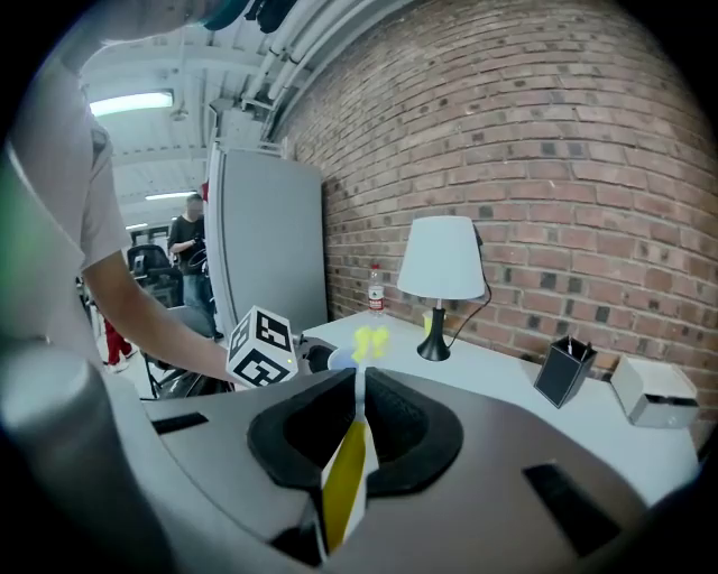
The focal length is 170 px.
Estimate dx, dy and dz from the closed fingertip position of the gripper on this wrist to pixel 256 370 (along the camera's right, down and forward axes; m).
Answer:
(-0.113, 0.045, 0.056)

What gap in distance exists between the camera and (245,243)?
63.7 centimetres

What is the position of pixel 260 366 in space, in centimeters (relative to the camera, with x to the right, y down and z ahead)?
(-11.2, 9.1, 16.2)

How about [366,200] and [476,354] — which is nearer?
[476,354]

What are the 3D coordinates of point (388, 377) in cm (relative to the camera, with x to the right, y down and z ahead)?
(1.6, 5.3, 9.0)

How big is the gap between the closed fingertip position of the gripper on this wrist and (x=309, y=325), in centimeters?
88.5

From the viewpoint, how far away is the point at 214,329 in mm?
760

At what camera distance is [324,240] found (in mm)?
1012

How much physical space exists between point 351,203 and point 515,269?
0.724 metres

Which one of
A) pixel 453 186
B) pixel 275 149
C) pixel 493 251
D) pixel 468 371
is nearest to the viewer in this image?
pixel 468 371

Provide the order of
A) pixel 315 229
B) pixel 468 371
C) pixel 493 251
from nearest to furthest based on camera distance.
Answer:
pixel 468 371, pixel 493 251, pixel 315 229

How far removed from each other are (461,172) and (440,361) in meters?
0.558

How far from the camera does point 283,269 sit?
2.553 feet

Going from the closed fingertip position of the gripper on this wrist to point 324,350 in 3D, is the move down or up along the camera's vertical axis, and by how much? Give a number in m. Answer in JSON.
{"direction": "down", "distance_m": 0.063}

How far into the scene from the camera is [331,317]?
1105mm

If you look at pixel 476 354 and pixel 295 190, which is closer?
pixel 476 354

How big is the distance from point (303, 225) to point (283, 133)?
1479 mm

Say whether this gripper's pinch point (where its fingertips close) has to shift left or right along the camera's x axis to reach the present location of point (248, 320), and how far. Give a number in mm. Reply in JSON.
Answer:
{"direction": "left", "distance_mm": 133}

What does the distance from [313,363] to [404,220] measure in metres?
0.556

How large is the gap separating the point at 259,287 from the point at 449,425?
83.2 cm

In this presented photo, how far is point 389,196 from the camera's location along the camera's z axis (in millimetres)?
625

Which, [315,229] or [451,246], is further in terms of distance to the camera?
[315,229]

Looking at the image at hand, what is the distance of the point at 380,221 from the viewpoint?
68.1 centimetres

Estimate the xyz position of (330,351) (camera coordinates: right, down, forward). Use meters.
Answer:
(-0.056, 0.120, 0.290)

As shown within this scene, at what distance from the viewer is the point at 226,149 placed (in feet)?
1.597

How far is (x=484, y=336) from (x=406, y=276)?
0.341m

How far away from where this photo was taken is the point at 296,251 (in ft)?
2.664
